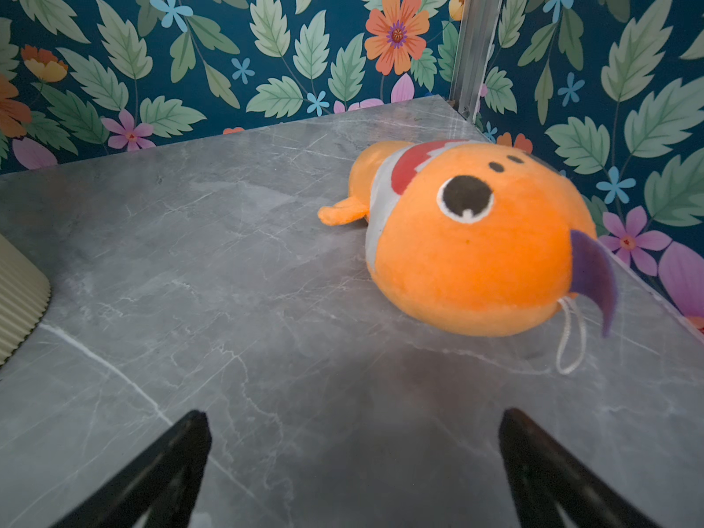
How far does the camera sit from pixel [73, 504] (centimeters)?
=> It's 15.1 cm away.
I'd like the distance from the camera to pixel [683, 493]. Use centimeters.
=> About 14.4 cm from the camera.
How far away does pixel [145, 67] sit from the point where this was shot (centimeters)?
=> About 34.3 cm.
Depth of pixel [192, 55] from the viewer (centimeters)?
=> 34.6 cm, roughly.
